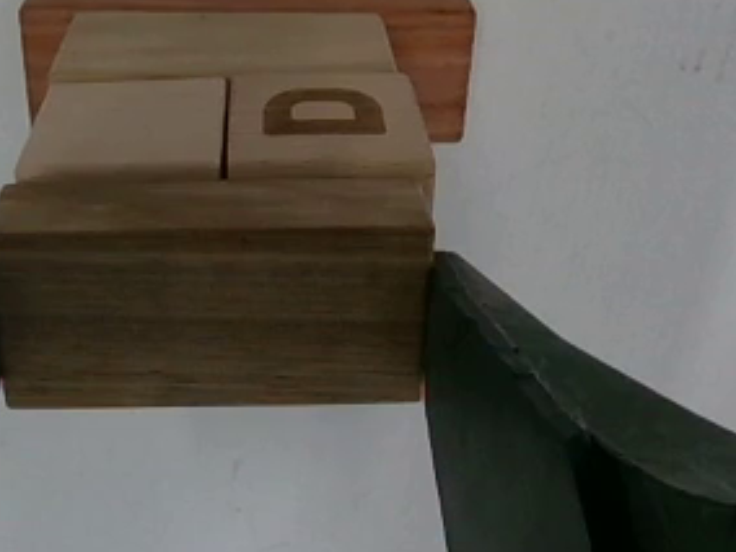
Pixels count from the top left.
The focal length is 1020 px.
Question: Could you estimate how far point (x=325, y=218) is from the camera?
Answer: 13.4 centimeters

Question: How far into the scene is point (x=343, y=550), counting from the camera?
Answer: 30.5 centimeters

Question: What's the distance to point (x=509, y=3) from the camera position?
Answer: 21.1 centimeters

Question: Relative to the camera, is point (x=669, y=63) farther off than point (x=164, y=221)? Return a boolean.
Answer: true

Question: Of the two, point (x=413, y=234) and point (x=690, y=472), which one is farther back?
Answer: point (x=413, y=234)

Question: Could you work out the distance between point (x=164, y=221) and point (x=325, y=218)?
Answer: 2.1 centimeters

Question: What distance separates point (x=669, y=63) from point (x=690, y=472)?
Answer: 16.4 centimeters

